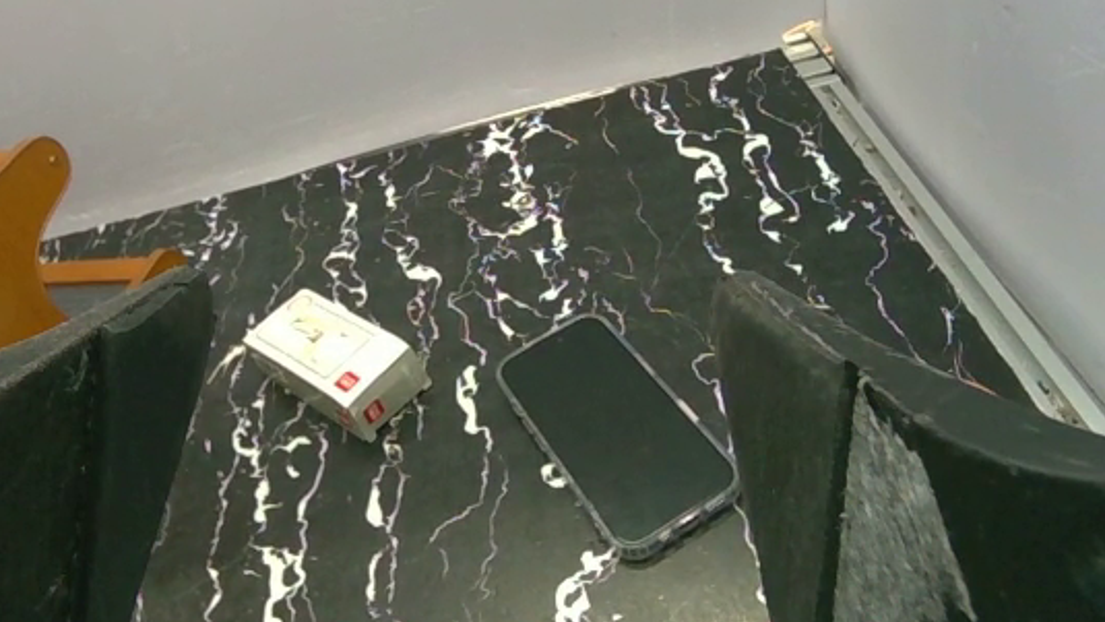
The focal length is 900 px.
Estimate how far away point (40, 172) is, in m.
0.564
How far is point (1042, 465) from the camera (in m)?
0.066
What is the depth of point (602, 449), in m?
0.472
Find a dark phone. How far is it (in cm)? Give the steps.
Pixel: (633, 451)
Opposite edges: (562, 470), (670, 393)
Size in the image = sqrt((670 - 562)^2 + (470 - 393)^2) = 133 px
Real size ≈ 7.2 cm
Depth = focal length * real size / size in the image = 900 * 7.2 / 133 = 48.7 cm
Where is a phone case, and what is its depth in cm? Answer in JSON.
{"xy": [639, 550], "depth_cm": 42.5}
